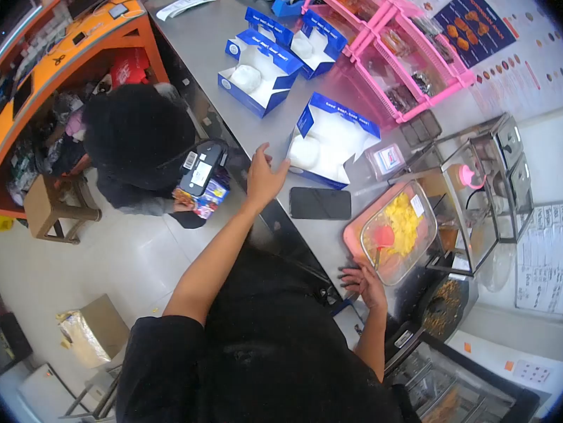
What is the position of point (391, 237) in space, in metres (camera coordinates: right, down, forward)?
(0.307, 0.071, 0.550)

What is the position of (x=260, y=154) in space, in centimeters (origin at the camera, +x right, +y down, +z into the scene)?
(-4.8, -12.8, 47.6)

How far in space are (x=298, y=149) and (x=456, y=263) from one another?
2.218 ft

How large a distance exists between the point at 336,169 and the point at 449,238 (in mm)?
514

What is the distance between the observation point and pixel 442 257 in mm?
664

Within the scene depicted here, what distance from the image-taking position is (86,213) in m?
1.079

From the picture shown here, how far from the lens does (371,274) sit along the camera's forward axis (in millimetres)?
529

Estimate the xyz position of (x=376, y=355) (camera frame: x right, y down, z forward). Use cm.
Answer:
(23.3, 34.7, 40.2)

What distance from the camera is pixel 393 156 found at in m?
0.619

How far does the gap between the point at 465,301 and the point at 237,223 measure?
98.8 centimetres

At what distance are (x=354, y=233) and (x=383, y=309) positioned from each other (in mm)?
231

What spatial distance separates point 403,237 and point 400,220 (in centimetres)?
5.0

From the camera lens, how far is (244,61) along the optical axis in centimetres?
52.2

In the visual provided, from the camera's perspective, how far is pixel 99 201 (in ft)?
3.840

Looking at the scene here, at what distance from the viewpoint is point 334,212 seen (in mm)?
563

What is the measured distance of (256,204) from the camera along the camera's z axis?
0.429 m

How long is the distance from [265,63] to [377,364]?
837 mm

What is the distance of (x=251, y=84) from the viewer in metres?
0.515
